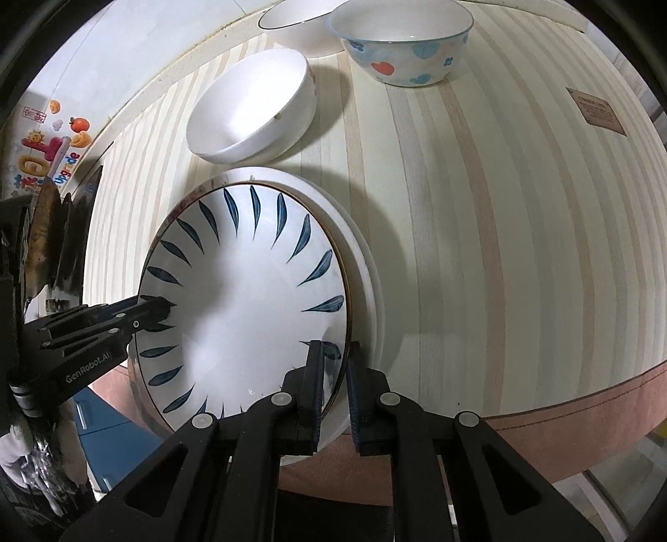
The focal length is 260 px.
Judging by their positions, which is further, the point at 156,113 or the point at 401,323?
the point at 156,113

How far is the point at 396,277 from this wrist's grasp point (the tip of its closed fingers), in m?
0.06

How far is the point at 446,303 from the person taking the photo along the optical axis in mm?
150

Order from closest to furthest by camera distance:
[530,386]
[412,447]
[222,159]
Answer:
[412,447] < [530,386] < [222,159]

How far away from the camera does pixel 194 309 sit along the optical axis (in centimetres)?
16.9

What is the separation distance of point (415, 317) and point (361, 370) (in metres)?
0.07

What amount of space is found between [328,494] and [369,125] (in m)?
0.29

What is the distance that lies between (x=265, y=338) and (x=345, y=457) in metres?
0.11

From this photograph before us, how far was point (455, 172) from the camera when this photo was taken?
0.15 metres

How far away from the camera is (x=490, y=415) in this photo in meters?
0.13

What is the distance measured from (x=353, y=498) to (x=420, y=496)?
0.17 meters

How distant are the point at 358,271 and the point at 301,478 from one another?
6.87 inches

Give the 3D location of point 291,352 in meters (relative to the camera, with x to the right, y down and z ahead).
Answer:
(-0.024, 0.040, 0.145)

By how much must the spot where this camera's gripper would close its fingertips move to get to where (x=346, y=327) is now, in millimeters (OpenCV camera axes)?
(5, -15, -6)

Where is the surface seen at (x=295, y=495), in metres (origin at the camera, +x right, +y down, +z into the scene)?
(-0.032, 0.179, 0.161)

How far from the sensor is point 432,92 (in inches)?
6.15

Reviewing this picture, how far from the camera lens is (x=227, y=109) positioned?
0.660 feet

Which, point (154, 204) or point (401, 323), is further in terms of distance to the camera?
point (154, 204)

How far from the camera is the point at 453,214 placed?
0.15 meters

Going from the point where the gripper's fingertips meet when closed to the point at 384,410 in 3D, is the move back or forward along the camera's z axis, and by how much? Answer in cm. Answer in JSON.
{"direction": "back", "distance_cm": 5.9}

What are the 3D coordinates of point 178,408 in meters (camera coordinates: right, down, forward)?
(-0.116, 0.093, 0.151)

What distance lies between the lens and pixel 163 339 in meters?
0.17

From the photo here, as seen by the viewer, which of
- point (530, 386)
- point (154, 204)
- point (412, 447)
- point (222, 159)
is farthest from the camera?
point (154, 204)

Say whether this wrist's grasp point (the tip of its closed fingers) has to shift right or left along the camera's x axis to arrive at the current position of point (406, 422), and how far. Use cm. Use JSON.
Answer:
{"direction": "right", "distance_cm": 2.0}

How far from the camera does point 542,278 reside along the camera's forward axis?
130 millimetres

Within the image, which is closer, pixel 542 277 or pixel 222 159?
pixel 542 277

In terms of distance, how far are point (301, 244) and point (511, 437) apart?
7.65 inches
